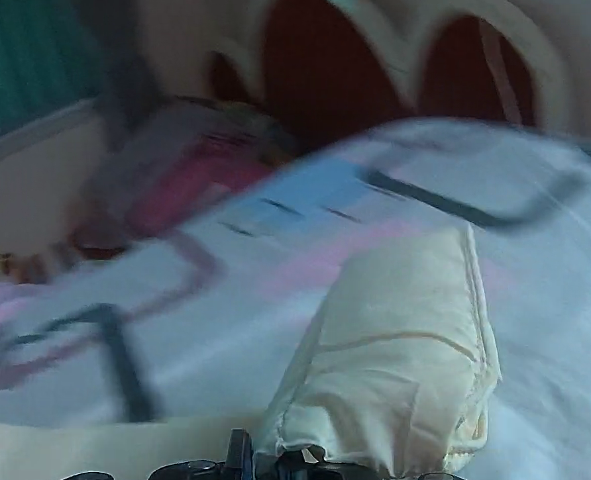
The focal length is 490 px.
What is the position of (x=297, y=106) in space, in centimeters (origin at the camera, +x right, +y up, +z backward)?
(1.0, 40.4, -145.6)

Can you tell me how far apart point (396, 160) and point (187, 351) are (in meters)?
0.405

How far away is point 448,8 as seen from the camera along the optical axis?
90.3cm

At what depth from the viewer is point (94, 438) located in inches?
10.98

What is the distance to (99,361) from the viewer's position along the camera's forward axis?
0.395 m

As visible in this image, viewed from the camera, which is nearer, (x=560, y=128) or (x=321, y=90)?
(x=560, y=128)

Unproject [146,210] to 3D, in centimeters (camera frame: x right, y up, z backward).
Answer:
(-39.5, 8.7, -128.2)

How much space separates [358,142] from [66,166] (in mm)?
1384

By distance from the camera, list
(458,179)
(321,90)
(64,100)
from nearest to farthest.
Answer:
1. (458,179)
2. (321,90)
3. (64,100)

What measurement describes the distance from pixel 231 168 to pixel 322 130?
0.953ft

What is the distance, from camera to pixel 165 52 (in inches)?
71.90

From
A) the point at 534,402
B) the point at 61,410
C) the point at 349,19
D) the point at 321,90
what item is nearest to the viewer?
the point at 534,402

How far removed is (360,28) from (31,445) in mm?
1122

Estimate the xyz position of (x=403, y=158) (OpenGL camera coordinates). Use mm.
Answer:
(146, 113, -658)

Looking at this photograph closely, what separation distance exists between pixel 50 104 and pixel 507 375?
6.207ft

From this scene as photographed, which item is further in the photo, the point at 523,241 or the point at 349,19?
the point at 349,19

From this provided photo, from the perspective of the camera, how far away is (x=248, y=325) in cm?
39.0

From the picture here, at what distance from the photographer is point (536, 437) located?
230mm

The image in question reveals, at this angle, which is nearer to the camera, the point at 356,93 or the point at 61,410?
the point at 61,410

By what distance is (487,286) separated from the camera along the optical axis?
365 mm

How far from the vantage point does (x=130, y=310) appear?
1.519 ft

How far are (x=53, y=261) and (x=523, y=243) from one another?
4.872 ft

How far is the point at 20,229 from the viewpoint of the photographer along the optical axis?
1.669 meters
